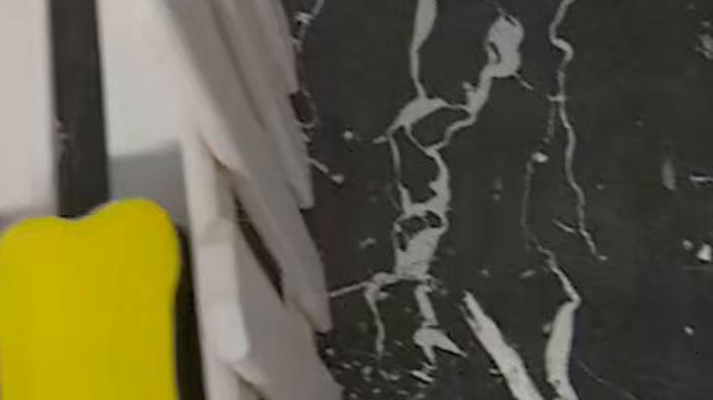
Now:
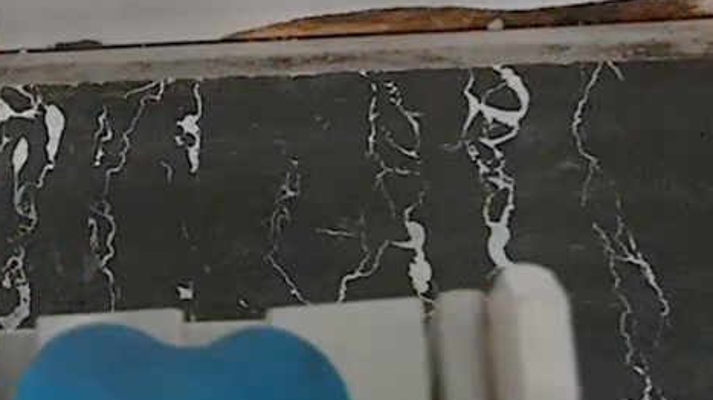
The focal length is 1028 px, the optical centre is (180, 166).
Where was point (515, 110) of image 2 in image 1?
out of view
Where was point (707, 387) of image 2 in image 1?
out of view
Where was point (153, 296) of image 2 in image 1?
out of view
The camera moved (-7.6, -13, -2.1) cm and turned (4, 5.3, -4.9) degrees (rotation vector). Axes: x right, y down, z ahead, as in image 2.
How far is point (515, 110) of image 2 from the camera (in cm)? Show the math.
Match in image 1: out of view, so can't triangulate
Depth ≈ 44.2 cm
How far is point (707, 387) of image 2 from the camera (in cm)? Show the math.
Match in image 1: out of view, so can't triangulate
Depth ≈ 38.6 cm
